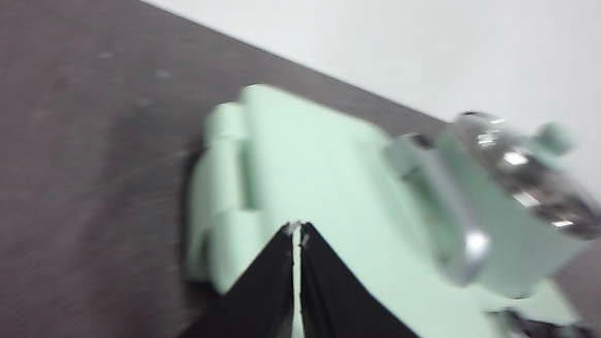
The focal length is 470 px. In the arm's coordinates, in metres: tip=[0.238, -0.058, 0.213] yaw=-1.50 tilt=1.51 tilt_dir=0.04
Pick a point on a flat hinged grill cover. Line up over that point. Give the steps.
Flat hinged grill cover: at (299, 177)
Spot straight below the gripper: below the picture
Error right in the picture: about 0.044 m
Error up in the picture: about 0.194 m
Picture right, in the arm's axes = (cos(yaw), sin(yaw)) = (cos(-1.50), sin(-1.50)) = (0.071, -0.997)
Picture up, in the arm's axes = (-sin(yaw), cos(yaw)) = (0.997, 0.071)
Move = error right * picture right + error up * picture up = 0.044 * (0.071, -0.997) + 0.194 * (0.997, 0.071) = (0.197, -0.030) m
New position = tip + move = (0.238, -0.058) + (0.197, -0.030) = (0.435, -0.088) m
Length of the move = sqrt(0.197^2 + (-0.030)^2) = 0.199 m
Lined up already (within 0.02 m)? 0.199 >= 0.02, so no
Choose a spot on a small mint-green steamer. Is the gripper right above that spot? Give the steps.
Small mint-green steamer: at (517, 229)
Spot straight below the gripper: below the picture
Error right in the picture: about 0.224 m
Error up in the picture: about 0.210 m
Picture right, in the arm's axes = (cos(yaw), sin(yaw)) = (cos(-1.50), sin(-1.50)) = (0.071, -0.997)
Picture up, in the arm's axes = (-sin(yaw), cos(yaw)) = (0.997, 0.071)
Move = error right * picture right + error up * picture up = 0.224 * (0.071, -0.997) + 0.210 * (0.997, 0.071) = (0.225, -0.208) m
New position = tip + move = (0.238, -0.058) + (0.225, -0.208) = (0.463, -0.266) m
Length of the move = sqrt(0.225^2 + (-0.208)^2) = 0.306 m
Lined up (within 0.02 m)? 0.306 >= 0.02, so no
